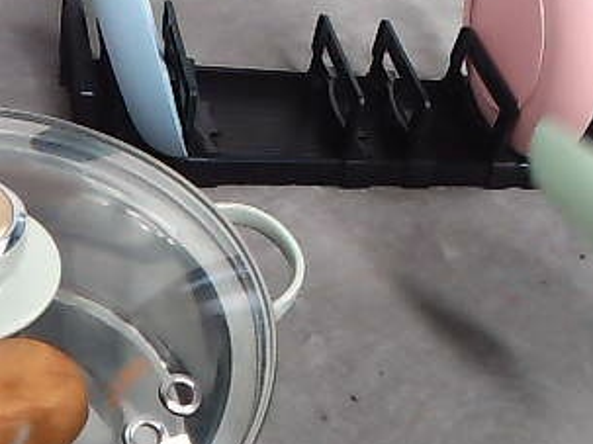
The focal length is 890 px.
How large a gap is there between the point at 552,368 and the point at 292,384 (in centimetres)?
18.4

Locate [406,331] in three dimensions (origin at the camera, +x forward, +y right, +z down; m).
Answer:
(0.582, 0.073, 0.073)

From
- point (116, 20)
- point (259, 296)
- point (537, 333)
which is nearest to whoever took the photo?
point (259, 296)

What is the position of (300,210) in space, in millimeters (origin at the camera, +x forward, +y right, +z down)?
(646, 3, -8)

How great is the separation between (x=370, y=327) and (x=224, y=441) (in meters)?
0.247

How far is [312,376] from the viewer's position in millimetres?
540

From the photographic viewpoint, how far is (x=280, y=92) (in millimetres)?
727

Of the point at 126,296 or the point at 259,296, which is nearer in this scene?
the point at 259,296

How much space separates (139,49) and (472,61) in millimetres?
305

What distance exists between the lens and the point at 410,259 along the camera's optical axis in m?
0.635

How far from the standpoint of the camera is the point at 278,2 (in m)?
0.839

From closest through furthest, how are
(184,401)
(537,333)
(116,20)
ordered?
(184,401) < (116,20) < (537,333)

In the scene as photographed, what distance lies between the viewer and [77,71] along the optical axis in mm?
591

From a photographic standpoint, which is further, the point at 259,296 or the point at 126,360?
the point at 126,360

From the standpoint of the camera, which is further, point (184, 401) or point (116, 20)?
point (116, 20)

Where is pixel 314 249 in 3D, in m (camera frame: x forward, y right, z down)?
(0.620, 0.012, 0.019)

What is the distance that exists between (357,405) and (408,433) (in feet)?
0.114

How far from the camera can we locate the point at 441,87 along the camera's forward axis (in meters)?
0.772

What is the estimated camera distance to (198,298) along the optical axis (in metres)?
0.419

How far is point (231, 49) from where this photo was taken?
76.8 centimetres

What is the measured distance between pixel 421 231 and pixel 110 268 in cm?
27.1

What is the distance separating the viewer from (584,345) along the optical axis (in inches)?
23.98

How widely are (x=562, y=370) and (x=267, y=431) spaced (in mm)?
214
